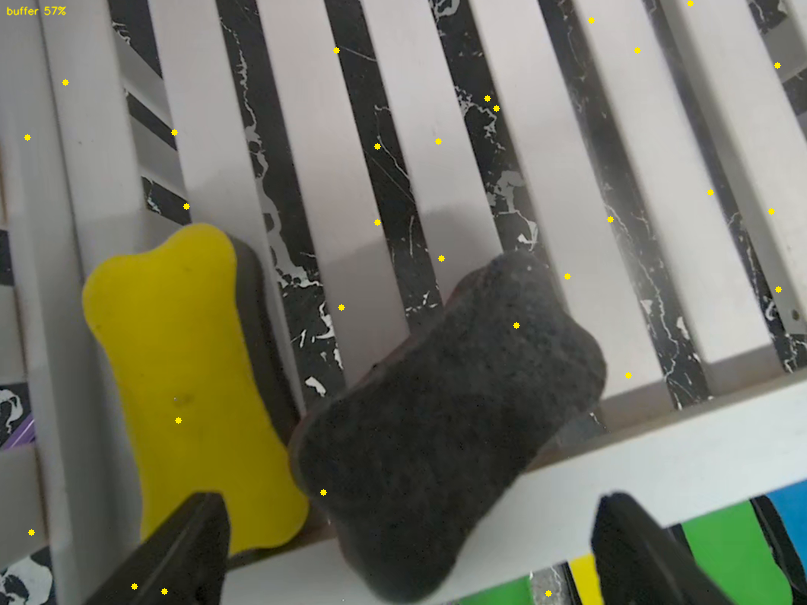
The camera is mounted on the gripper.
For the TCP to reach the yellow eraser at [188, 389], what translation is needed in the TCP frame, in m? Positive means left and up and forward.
+0.051, +0.007, +0.025

